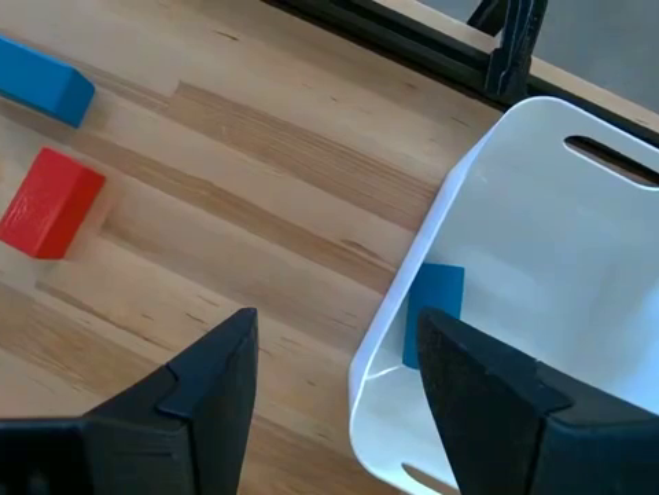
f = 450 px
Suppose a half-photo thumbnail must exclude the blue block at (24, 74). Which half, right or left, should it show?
Right.
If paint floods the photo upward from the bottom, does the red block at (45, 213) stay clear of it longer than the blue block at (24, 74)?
No.
